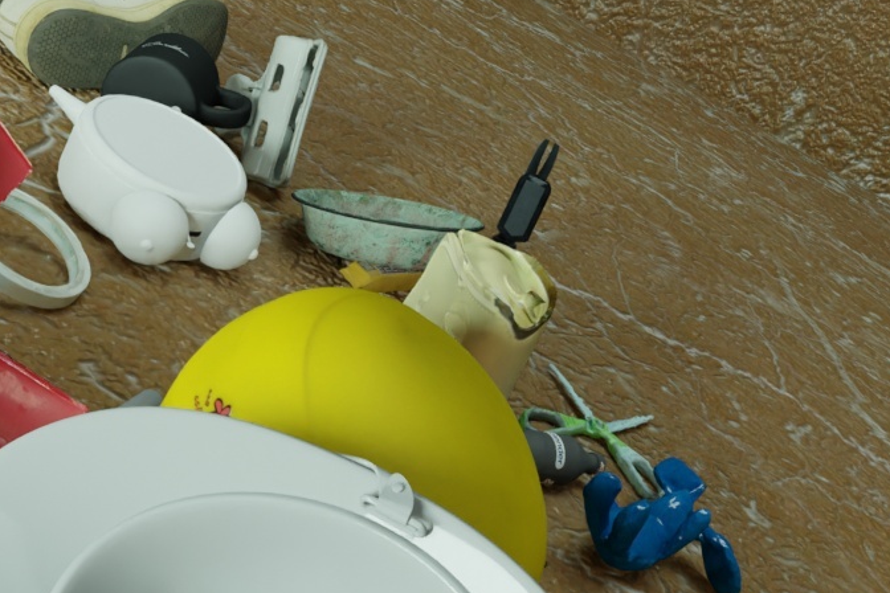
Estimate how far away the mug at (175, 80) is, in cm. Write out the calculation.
Opposite edges: (107, 71), (251, 115)
Actual size across the view ≈ 12.4 cm
Size in the image = √((251 − 107)² + (115 − 71)²) = 151 px
Focal length ≈ 1220 px
Distance from the camera = focal length × actual size / size in the image = 1220 × 12.4 / 151 = 100.2 cm
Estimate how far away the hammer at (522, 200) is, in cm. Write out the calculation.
Opposite edges: (554, 143), (506, 245)
Actual size across the view ≈ 9.3 cm
Size in the image = √((554 − 506)² + (245 − 143)²) = 113 px
Distance from the camera = focal length × actual size / size in the image = 1220 × 9.3 / 113 = 100.4 cm
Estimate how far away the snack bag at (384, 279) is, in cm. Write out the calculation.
Opposite edges: (339, 272), (416, 283)
Actual size across the view ≈ 6.4 cm
Size in the image = √((416 − 339)² + (283 − 272)²) = 78 px
Distance from the camera = focal length × actual size / size in the image = 1220 × 6.4 / 78 = 100.1 cm
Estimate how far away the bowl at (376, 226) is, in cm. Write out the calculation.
Opposite edges: (292, 194), (482, 229)
Actual size across the view ≈ 15.7 cm
Size in the image = √((482 − 292)² + (229 − 194)²) = 193 px
Distance from the camera = focal length × actual size / size in the image = 1220 × 15.7 / 193 = 99.2 cm
